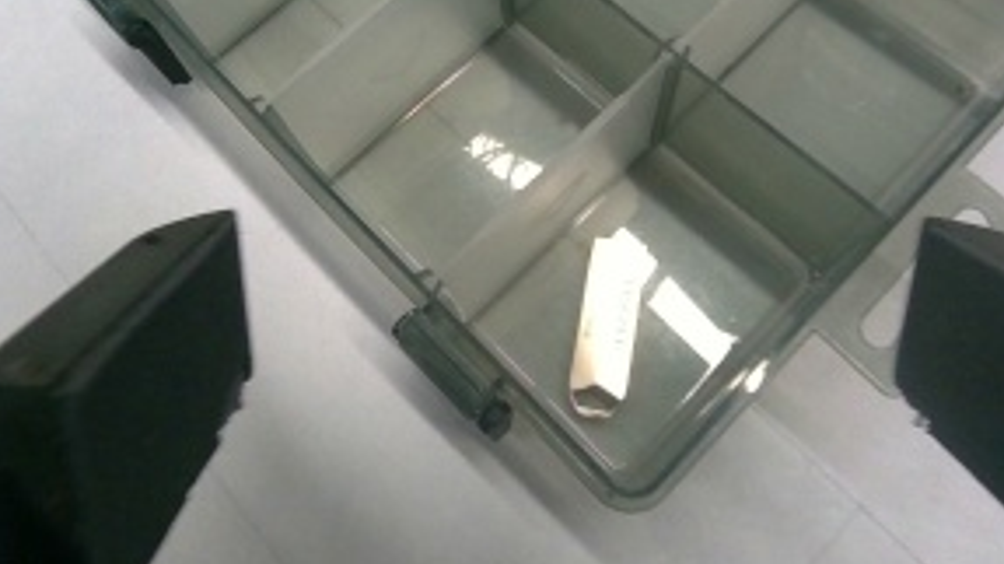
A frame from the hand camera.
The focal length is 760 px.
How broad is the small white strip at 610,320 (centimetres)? 1.2 cm or so.
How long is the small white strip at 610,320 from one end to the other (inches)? Approximately 1.6 in.
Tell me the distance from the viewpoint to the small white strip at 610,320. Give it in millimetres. Approximately 159 mm.
